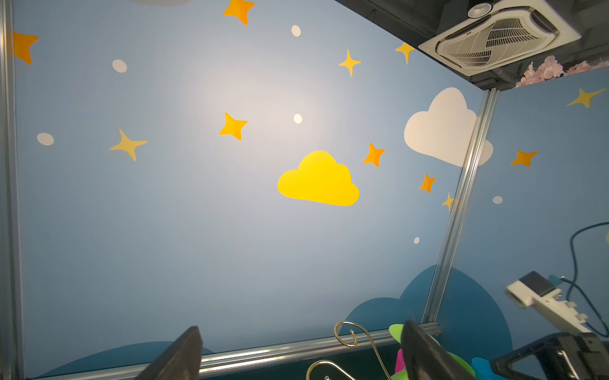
Are the camera and the spot at pixel (154, 78) less than 70cm apart? Write 1 for yes and 0 for no. Answer: 1
How far apart are the spot at pixel (154, 78) and the spot at pixel (540, 286) in real space, point to point? Give it in centimeters. Answer: 71.8cm.
For this image, determine the depth of the spot at pixel (540, 286). Give it in centimeters. Answer: 30.6cm.
Depth reading at the spot at pixel (245, 319)? Give it in centimeters. Answer: 59.2cm.
Which is the closer of the two, the spot at pixel (406, 361) or the spot at pixel (214, 255)? Answer: The spot at pixel (406, 361).
